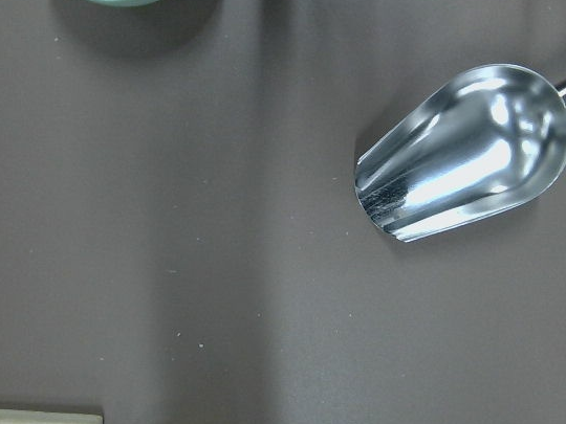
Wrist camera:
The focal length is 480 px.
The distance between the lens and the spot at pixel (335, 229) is 36.7 cm.
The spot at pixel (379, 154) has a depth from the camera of 34.8 cm.
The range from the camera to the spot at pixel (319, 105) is 36.6 cm.
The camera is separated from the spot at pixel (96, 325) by 38.4 cm.
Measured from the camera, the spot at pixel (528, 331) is 35.9 cm away.
